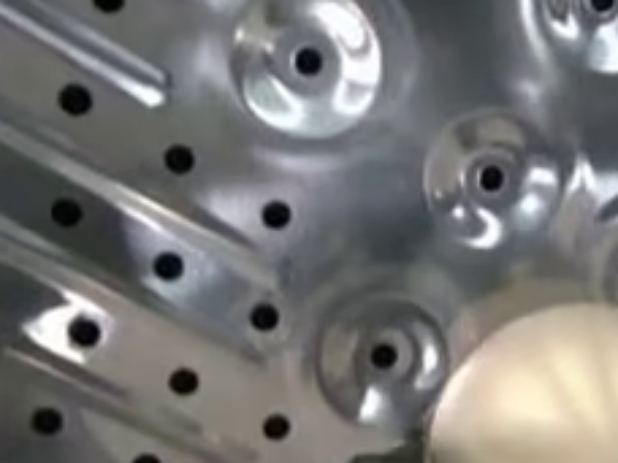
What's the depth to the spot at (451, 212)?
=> 21.9 cm
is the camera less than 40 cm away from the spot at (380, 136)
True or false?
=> true
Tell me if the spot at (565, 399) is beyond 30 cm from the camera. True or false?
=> false
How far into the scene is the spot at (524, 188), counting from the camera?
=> 21.6 cm
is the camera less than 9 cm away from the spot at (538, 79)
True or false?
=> false
